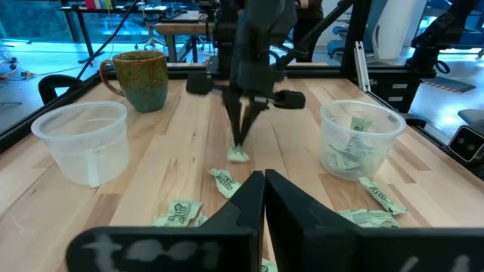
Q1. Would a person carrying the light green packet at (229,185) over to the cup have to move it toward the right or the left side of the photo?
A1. Left.

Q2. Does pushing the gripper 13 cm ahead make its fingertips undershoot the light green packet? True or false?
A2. True.

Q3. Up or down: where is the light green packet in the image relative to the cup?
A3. Down.

